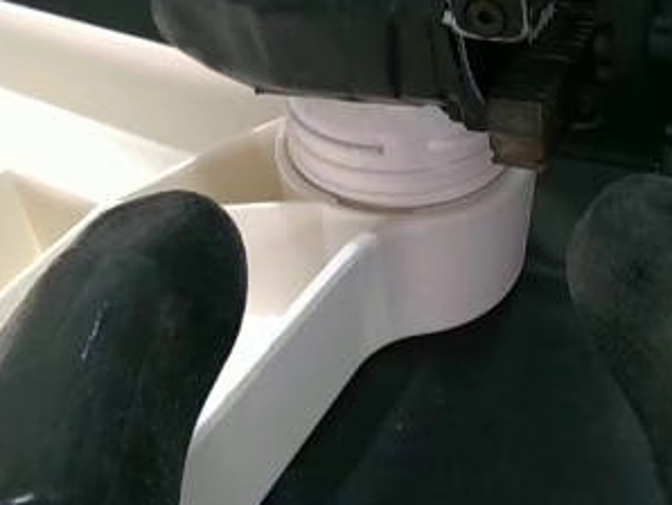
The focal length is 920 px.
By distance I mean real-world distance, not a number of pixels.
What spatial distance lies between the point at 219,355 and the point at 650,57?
0.241 feet

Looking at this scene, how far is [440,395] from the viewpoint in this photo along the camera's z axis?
184mm

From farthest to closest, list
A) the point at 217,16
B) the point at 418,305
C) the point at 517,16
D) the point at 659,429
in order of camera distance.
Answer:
the point at 418,305 → the point at 217,16 → the point at 517,16 → the point at 659,429

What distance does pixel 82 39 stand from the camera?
222 millimetres

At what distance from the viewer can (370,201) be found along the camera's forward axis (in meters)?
0.174

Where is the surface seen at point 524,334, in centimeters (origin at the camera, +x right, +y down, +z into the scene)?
(3.9, 1.7, 19.2)

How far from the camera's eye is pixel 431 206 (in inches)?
6.87

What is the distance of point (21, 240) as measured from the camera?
20.4 cm

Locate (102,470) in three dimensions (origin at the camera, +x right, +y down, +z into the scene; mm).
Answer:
(-16, 14, 62)

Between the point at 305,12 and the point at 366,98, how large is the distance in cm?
1.7

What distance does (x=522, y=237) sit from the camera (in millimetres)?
195

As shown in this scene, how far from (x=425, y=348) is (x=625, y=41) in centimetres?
8.6

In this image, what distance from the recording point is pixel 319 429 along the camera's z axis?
0.179 m

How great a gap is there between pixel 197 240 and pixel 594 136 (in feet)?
0.243

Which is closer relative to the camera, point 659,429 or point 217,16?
point 659,429

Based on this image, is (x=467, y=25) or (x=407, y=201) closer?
(x=467, y=25)

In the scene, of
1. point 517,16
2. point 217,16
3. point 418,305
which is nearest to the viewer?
point 517,16

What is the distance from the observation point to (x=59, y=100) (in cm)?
23.2

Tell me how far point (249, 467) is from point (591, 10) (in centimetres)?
9.2

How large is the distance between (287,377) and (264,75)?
0.051 metres

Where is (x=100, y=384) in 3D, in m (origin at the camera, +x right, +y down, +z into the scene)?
(-0.017, 0.009, 0.066)

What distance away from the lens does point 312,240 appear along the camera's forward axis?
180 millimetres

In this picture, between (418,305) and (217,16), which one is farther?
(418,305)
